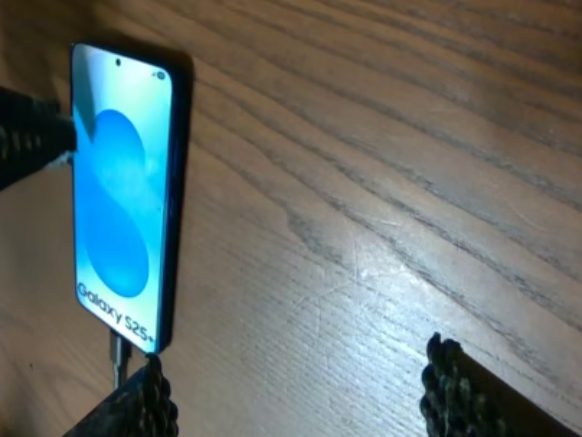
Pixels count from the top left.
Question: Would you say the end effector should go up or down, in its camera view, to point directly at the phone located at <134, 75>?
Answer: up

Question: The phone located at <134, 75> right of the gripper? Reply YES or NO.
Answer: NO

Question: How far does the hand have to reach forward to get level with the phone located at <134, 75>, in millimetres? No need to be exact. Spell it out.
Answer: one hundred forty-one millimetres

